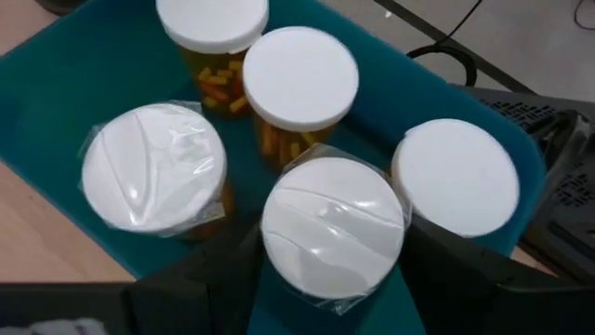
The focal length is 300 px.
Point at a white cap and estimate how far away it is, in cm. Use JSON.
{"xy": [300, 66], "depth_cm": 11.6}
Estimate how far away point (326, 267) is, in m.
0.08
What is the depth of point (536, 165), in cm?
11.5
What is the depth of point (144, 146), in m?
0.10
